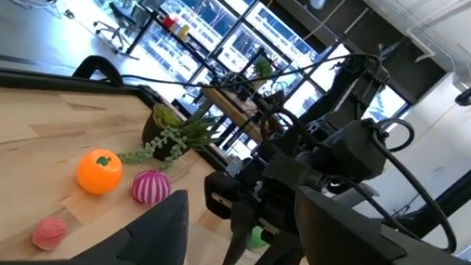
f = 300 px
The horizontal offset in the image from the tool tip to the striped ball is 9.5 centimeters to the left.
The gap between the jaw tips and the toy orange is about 27.8 centimeters.
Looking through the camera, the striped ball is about 41.0 centimeters away.
